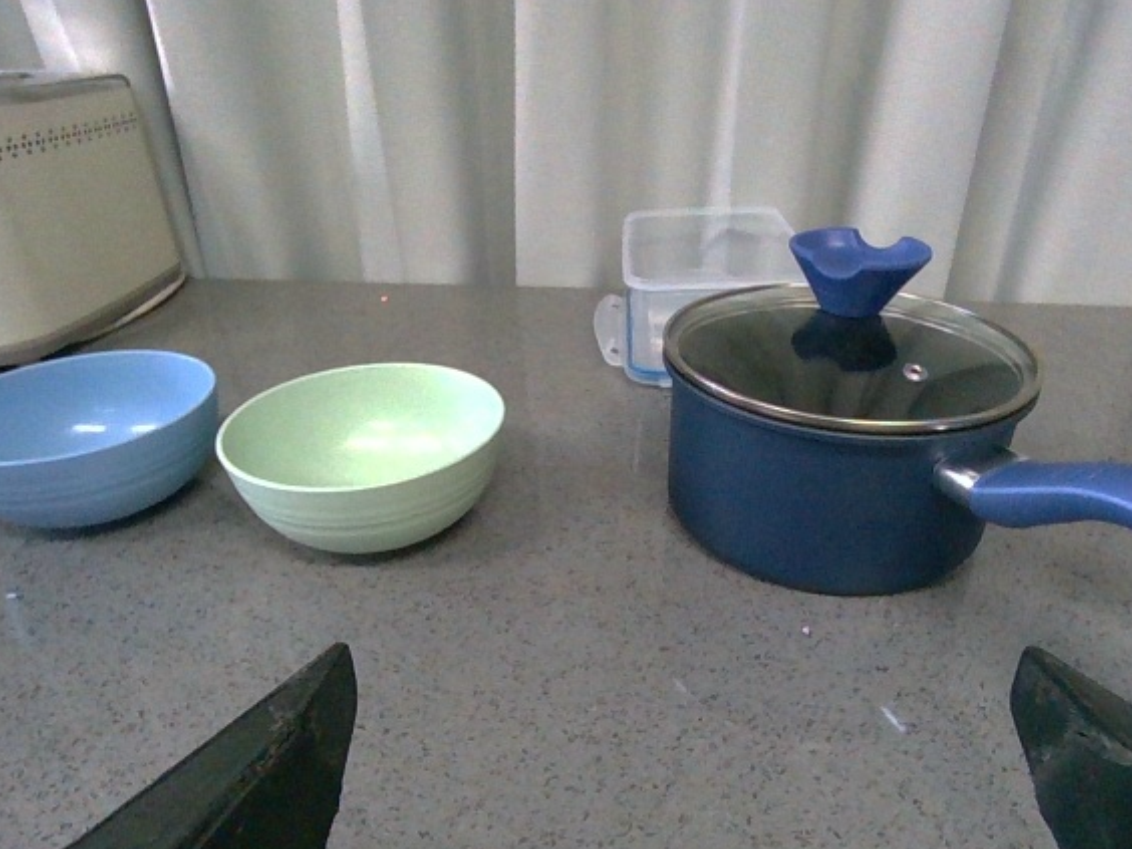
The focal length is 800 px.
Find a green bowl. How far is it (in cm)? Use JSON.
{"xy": [364, 458], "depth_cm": 42.9}
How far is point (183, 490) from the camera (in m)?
0.432
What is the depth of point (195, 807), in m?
0.070
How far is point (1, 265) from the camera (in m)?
0.535
